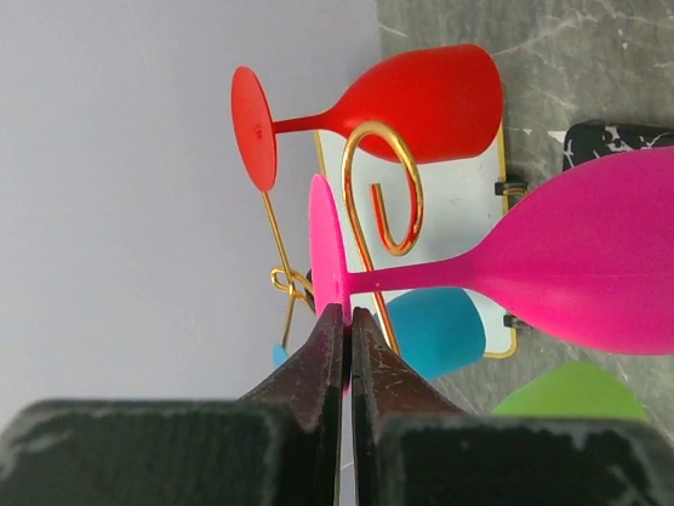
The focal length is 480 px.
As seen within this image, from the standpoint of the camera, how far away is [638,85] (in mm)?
347

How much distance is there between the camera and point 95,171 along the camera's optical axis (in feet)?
1.70

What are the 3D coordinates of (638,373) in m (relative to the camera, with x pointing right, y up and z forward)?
(0.275, -0.110, 0.421)

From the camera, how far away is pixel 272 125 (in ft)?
0.87

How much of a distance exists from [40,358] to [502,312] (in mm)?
521

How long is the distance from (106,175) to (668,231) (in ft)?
1.73

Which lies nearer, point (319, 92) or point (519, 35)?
point (519, 35)

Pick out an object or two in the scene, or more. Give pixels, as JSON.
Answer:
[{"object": "magenta wine glass", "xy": [622, 250]}]

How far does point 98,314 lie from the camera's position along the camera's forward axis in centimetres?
56.1

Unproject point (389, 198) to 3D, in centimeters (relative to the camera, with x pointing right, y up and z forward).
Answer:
(6.0, 6.2, 53.5)

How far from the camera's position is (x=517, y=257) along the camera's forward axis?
0.519 ft

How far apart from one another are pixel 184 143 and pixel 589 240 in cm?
49.3

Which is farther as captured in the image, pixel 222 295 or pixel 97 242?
pixel 222 295

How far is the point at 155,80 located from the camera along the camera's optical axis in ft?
1.70

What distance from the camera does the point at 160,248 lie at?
22.52 inches

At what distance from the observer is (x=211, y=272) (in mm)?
609

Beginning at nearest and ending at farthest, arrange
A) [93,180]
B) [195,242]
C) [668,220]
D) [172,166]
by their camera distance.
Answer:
[668,220] < [93,180] < [172,166] < [195,242]

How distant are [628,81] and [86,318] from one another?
58.9 cm
